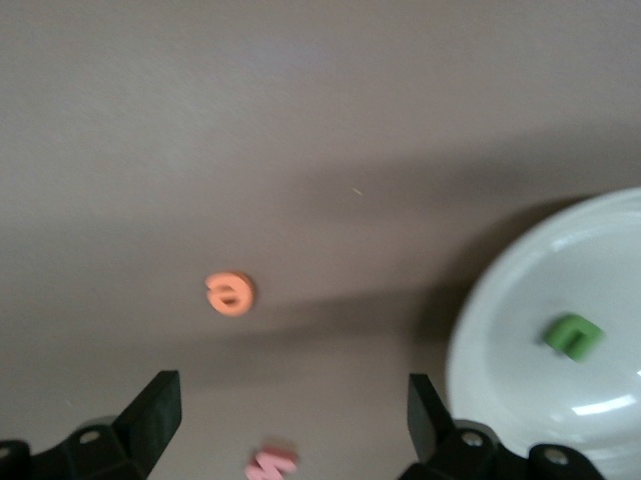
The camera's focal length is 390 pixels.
left-right and up-down from the gripper axis to the beige plate at [521, 330]: 12.7 cm right, 0.1 cm up
depth of the beige plate at [521, 330]: 22.5 cm
